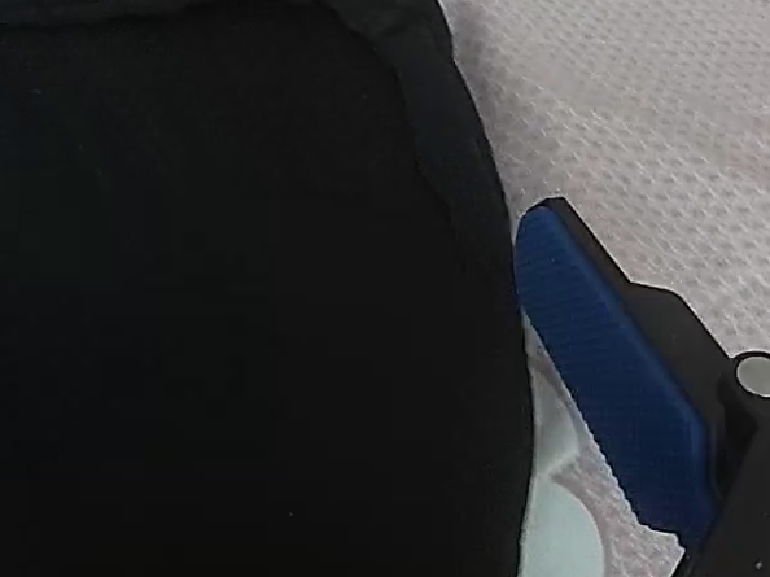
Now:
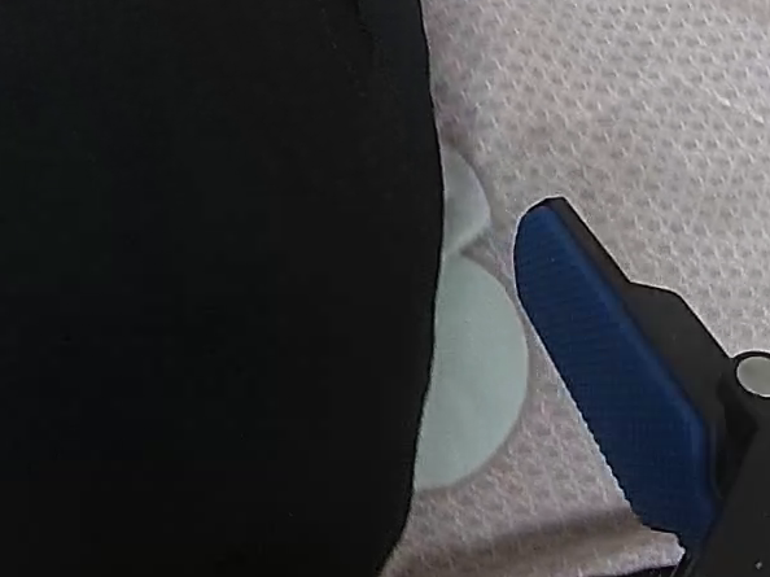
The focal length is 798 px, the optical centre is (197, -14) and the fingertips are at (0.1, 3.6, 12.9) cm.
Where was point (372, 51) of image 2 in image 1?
[463, 281]
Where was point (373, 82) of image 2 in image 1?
[466, 314]
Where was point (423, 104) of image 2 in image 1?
[516, 338]
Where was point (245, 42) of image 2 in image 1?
[334, 269]
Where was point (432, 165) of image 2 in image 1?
[522, 393]
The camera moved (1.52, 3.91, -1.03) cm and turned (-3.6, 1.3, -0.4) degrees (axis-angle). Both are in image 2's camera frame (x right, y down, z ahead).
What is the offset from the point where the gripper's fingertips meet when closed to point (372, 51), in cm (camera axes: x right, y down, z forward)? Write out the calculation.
Same point in image 1: (463, 281)
Lens distortion: too large to triangulate
Depth ≈ 16.9 cm
Right of the camera = (x - centre x) * depth / focal length = (372 - 197) * 16.9 / 798 = 3.7 cm
Down from the camera = (y - centre y) * depth / focal length = (51 - (-14)) * 16.9 / 798 = 1.4 cm
Offset = (right, down, depth) - fingertips = (3.7, 1.4, 16.9) - (0.1, 3.6, 12.9) = (3.6, -2.2, 4.0) cm
Between the fingers? no
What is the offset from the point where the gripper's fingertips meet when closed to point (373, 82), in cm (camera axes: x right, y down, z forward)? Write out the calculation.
Same point in image 1: (466, 314)
Lens distortion: too large to triangulate
Depth ≈ 16.4 cm
Right of the camera = (x - centre x) * depth / focal length = (373 - 197) * 16.4 / 798 = 3.6 cm
Down from the camera = (y - centre y) * depth / focal length = (82 - (-14)) * 16.4 / 798 = 2.0 cm
Offset = (right, down, depth) - fingertips = (3.6, 2.0, 16.4) - (0.1, 3.6, 12.9) = (3.5, -1.6, 3.5) cm
Between the fingers? no
